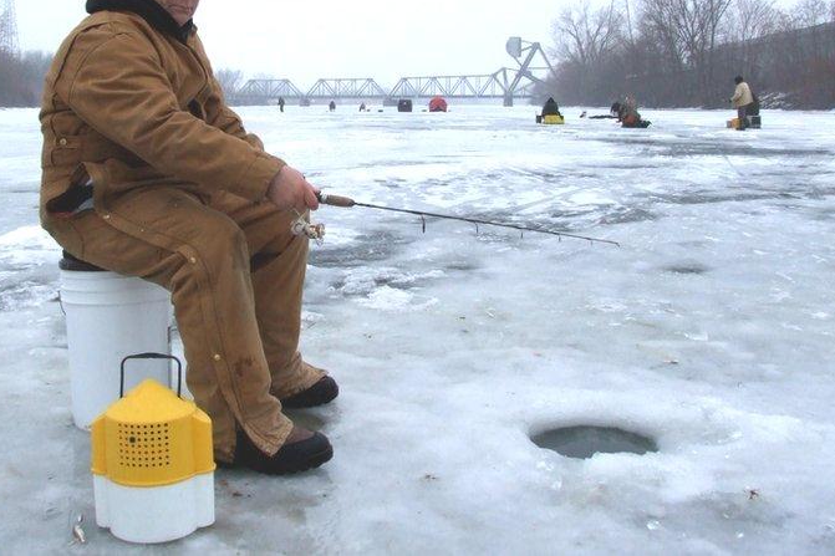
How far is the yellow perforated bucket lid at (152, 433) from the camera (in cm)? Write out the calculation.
Opposite edges: (90, 433), (212, 433)
True size ≈ 26.5 cm
Apparent size = 212 - 90 = 122 px
Focal length ≈ 940 px
Distance from the camera = focal length · true size / apparent size = 940 · 26.5 / 122 = 204.2 cm
